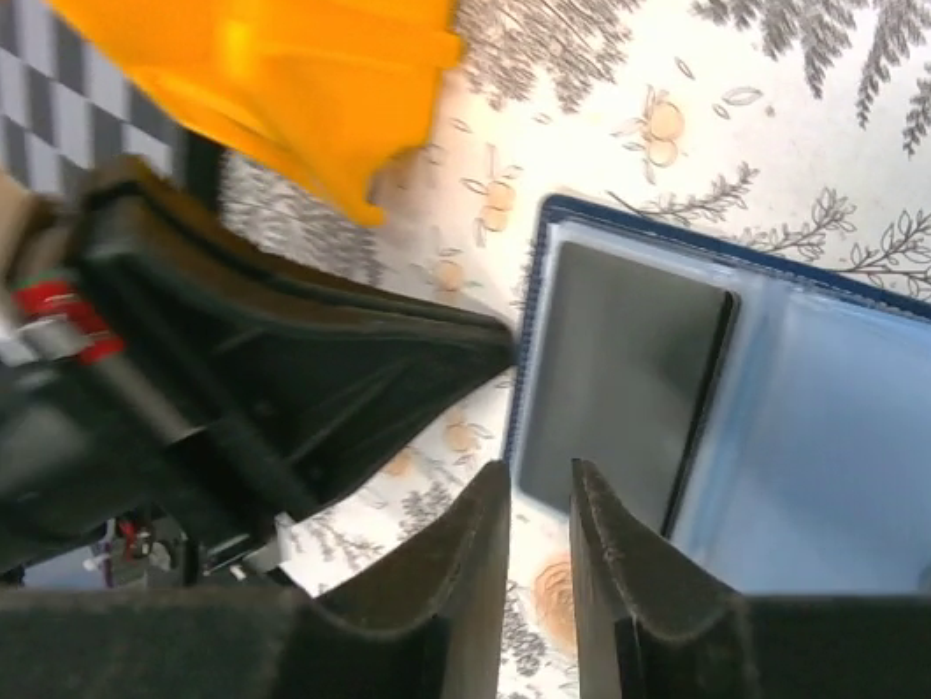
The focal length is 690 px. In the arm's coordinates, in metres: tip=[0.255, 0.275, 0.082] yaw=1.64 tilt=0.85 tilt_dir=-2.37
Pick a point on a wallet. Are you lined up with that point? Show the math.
Wallet: at (819, 431)
Going straight down, the gripper lands at: (660, 416)
Gap right in the image ≈ 0.042 m
Gap up in the image ≈ 0.003 m
Image right, in the arm's axes = (cos(yaw), sin(yaw)) = (cos(1.64), sin(1.64)) = (-0.069, 0.998)
Image up, in the arm's axes = (-sin(yaw), cos(yaw)) = (-0.998, -0.069)
Move = gap right * image right + gap up * image up = 0.042 * (-0.069, 0.998) + 0.003 * (-0.998, -0.069) = (-0.006, 0.042) m
New position = tip + move = (0.255, 0.275) + (-0.006, 0.042) = (0.249, 0.317) m
Length of the move = sqrt((-0.006)^2 + 0.042^2) = 0.042 m
Lined up (within 0.02 m)? 0.042 >= 0.02, so no
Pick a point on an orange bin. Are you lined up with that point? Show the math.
Orange bin: at (301, 62)
Going straight down, the gripper lands at: (660, 416)
Gap right in the image ≈ -0.077 m
Gap up in the image ≈ 0.092 m
Image right, in the arm's axes = (cos(yaw), sin(yaw)) = (cos(1.64), sin(1.64)) = (-0.069, 0.998)
Image up, in the arm's axes = (-sin(yaw), cos(yaw)) = (-0.998, -0.069)
Move = gap right * image right + gap up * image up = -0.077 * (-0.069, 0.998) + 0.092 * (-0.998, -0.069) = (-0.087, -0.083) m
New position = tip + move = (0.255, 0.275) + (-0.087, -0.083) = (0.168, 0.192) m
Length of the move = sqrt((-0.087)^2 + (-0.083)^2) = 0.120 m
Lined up (within 0.02 m)? 0.120 >= 0.02, so no
